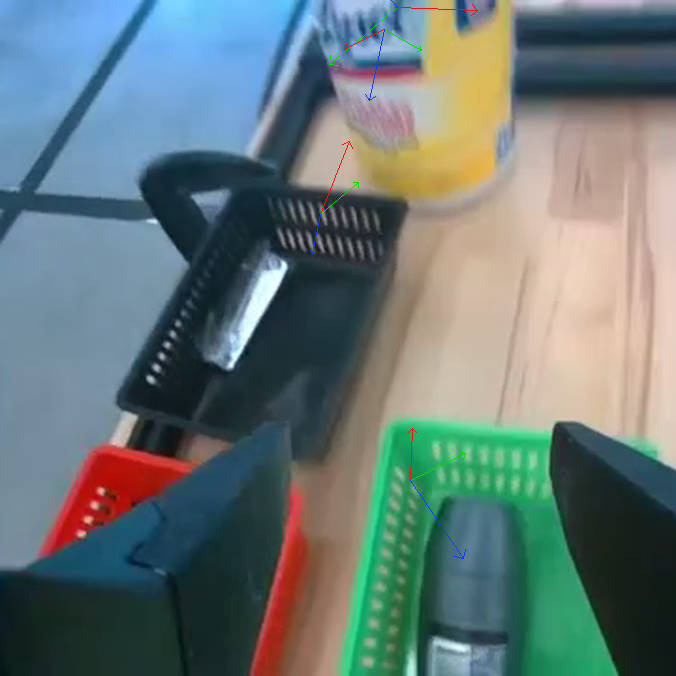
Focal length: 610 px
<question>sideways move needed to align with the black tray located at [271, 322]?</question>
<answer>Left by 3.0 inches.</answer>
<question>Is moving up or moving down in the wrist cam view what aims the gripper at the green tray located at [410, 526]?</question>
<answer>Down.</answer>
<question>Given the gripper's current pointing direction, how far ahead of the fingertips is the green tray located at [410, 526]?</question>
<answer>5.6 inches.</answer>
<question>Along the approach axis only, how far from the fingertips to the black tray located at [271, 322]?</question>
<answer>10.2 inches.</answer>
